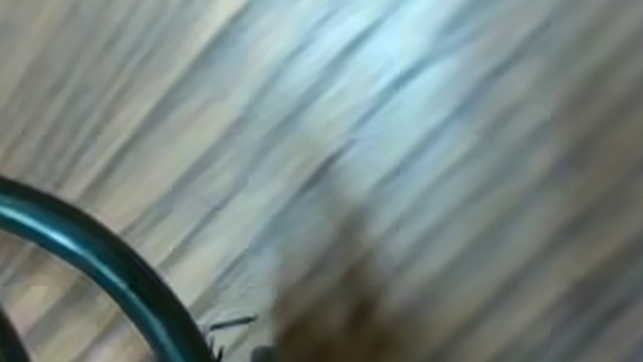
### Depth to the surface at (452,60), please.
Its depth is about 4.7 in.

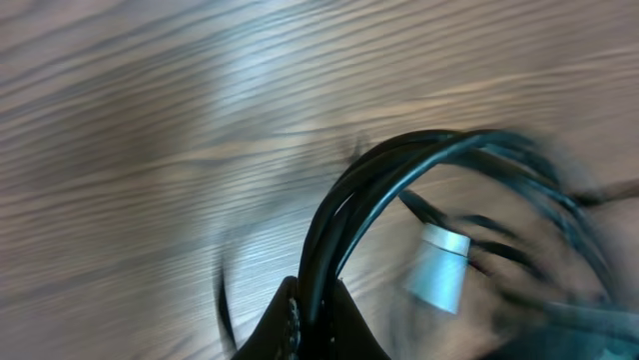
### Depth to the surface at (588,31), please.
Its depth is about 13.1 in.

